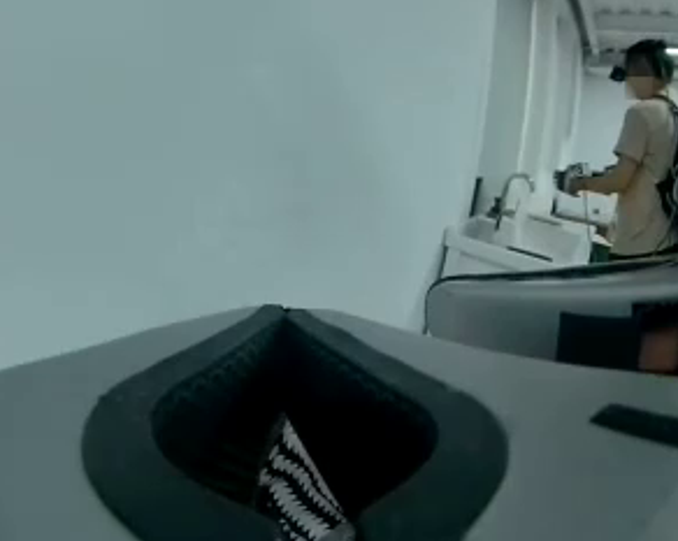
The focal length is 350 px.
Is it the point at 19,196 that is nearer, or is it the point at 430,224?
the point at 19,196

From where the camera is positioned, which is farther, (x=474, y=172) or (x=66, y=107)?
(x=474, y=172)

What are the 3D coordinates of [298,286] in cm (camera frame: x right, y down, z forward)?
(-9.1, 3.9, 82.9)

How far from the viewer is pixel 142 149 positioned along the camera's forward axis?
43.8 cm

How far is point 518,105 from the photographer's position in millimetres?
2281

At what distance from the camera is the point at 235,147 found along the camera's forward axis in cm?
55.5

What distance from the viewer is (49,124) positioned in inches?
12.85

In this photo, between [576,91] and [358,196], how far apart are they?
421.6 centimetres

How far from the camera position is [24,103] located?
0.29 meters

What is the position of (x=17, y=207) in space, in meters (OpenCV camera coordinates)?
(-0.415, -0.048, 0.347)

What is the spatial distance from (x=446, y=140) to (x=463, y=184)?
0.28 metres

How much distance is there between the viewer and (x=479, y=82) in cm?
123.2

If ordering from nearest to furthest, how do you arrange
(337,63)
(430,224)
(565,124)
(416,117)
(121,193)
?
1. (121,193)
2. (337,63)
3. (416,117)
4. (430,224)
5. (565,124)

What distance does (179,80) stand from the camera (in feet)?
1.40

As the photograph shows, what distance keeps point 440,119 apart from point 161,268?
3.098ft

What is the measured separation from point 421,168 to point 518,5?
6.046ft

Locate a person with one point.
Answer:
(655, 161)

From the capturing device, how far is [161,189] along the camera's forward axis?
0.49 m
